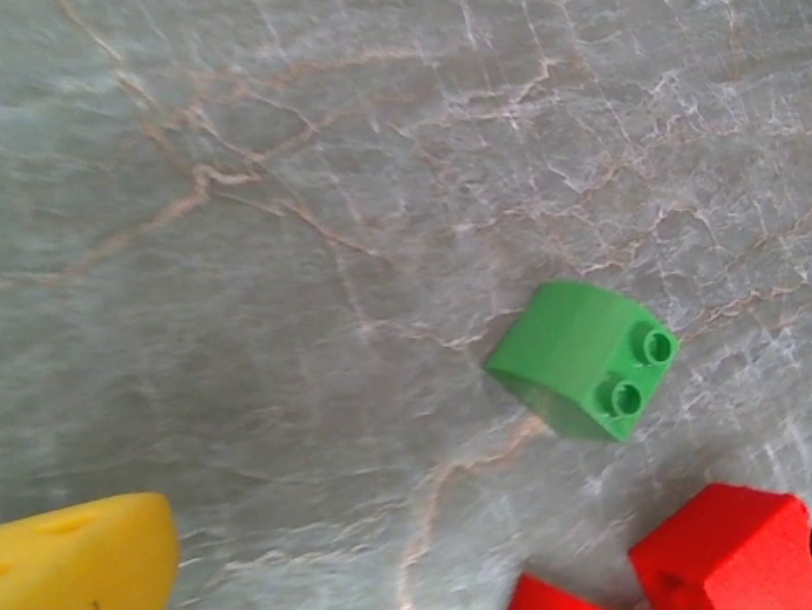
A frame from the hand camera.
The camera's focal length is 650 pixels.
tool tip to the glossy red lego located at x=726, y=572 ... 9.7 centimetres.
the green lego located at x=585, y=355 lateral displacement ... Right: 2.4 centimetres.
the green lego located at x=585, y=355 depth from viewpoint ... 16.1 centimetres.
